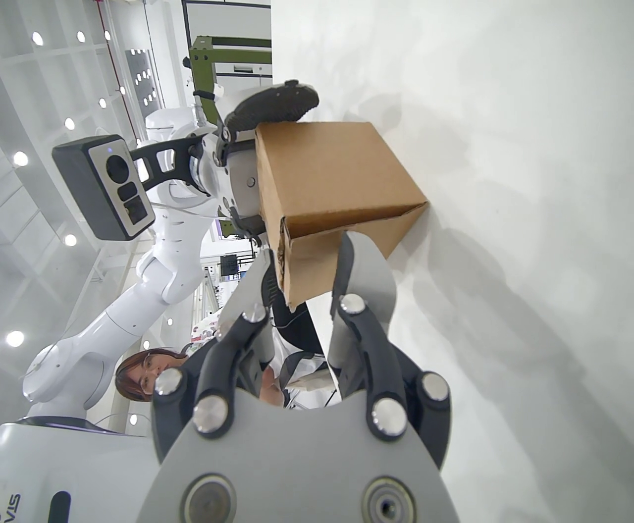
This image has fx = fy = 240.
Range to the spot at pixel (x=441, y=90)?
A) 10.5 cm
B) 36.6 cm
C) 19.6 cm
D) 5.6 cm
A)
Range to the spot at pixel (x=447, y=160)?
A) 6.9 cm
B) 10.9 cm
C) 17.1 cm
B)
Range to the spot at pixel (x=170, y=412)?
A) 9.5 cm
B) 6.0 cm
B)
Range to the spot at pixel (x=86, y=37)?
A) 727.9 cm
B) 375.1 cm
B)
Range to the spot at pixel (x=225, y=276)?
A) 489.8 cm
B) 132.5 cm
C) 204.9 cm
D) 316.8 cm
A)
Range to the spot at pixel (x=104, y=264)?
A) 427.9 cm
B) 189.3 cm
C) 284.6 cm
A)
